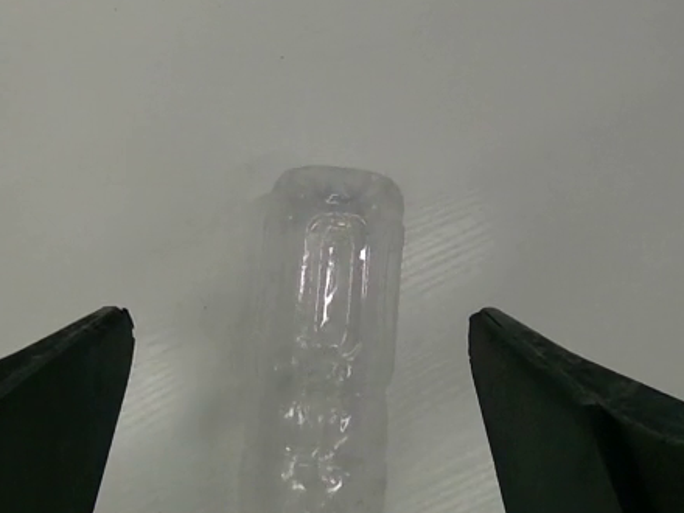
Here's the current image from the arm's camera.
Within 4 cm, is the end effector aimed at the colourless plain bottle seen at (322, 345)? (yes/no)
No
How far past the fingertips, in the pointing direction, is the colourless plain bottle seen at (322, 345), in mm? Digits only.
42
